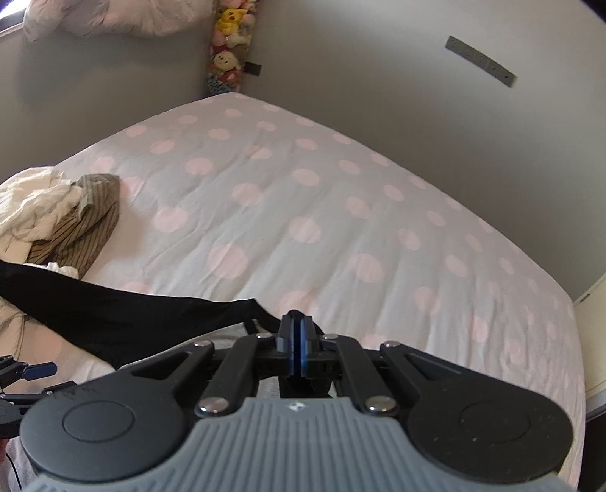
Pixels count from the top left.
For the point at x=282, y=277 and the point at x=541, y=228, which is farther from the camera? Reply in plain English. The point at x=541, y=228 is farther.
Length of the straight line joining the point at x=500, y=214 and the point at x=308, y=288? (Unit: inches) Reply in plain English. roughly 60.0 inches
From the camera's point of view, is the point at x=287, y=238 or the point at x=403, y=108 farther away? Reply in plain English. Probably the point at x=403, y=108.
